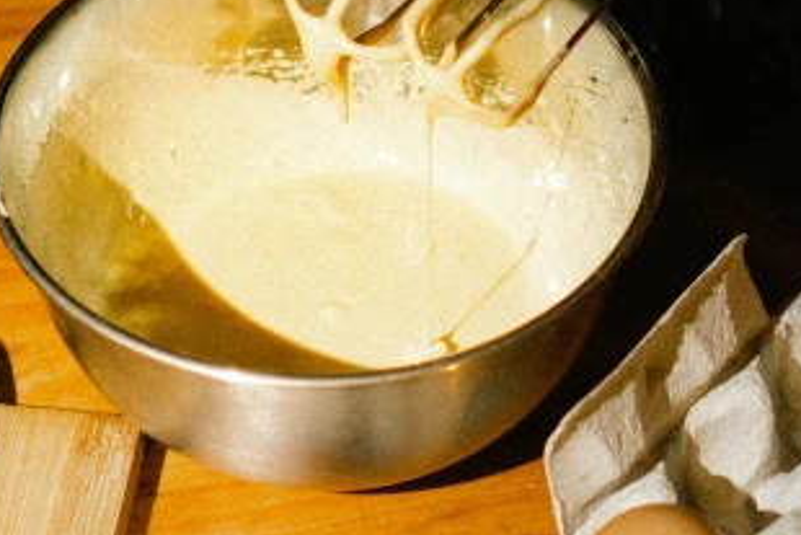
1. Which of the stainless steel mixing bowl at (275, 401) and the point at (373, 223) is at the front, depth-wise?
the stainless steel mixing bowl at (275, 401)
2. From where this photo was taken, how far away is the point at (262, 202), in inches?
30.3 in
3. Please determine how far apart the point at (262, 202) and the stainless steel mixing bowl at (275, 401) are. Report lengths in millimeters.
211 mm
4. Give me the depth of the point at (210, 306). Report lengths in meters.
0.733 m
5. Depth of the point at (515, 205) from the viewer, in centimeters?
74.3 cm
